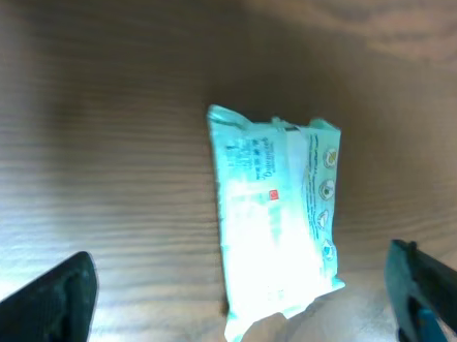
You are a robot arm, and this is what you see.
Q1. Would you need to slide right to line up with the green packet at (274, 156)? True or false?
A1. true

Q2. how far forward along the tool axis is the green packet relative to the finger tips
[inches] Digits only.
A2. 3.5

